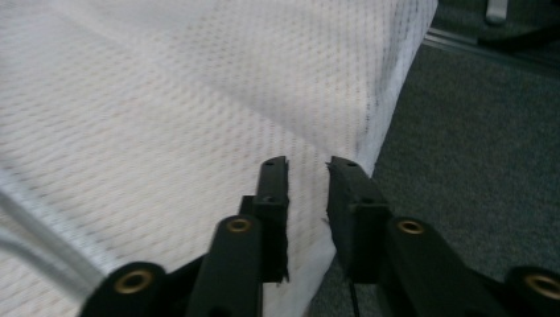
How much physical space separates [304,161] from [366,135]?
0.041m

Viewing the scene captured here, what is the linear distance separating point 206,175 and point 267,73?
0.074m

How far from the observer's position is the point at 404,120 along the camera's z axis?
3.008 feet

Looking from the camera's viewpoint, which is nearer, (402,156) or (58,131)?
(58,131)

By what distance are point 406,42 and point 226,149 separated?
0.476 feet

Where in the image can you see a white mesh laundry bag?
(165,119)

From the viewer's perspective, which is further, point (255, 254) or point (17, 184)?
point (17, 184)

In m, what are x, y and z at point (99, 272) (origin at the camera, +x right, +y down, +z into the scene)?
(-0.083, 0.053, 0.131)

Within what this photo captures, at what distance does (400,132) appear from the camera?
2.950 feet

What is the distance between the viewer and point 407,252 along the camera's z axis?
0.196 feet

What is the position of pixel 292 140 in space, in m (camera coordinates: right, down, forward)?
(0.007, -0.010, 0.158)

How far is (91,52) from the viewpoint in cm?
18.6

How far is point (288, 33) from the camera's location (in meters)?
0.192

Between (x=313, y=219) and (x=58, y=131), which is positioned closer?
(x=313, y=219)

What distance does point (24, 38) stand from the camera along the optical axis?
0.187 meters

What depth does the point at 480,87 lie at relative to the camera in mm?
966

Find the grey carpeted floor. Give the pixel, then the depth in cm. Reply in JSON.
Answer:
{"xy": [476, 151], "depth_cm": 87.3}

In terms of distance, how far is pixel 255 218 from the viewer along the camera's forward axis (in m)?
0.075

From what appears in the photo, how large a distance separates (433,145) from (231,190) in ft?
2.917
